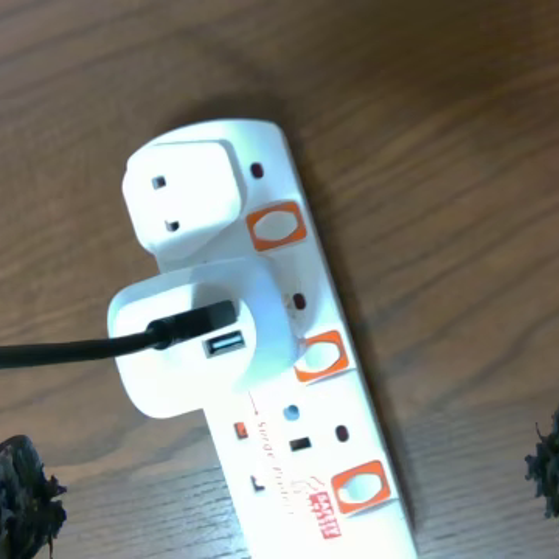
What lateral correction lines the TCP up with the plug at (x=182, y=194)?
3.9 centimeters left
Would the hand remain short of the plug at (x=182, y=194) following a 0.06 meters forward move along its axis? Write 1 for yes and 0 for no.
1
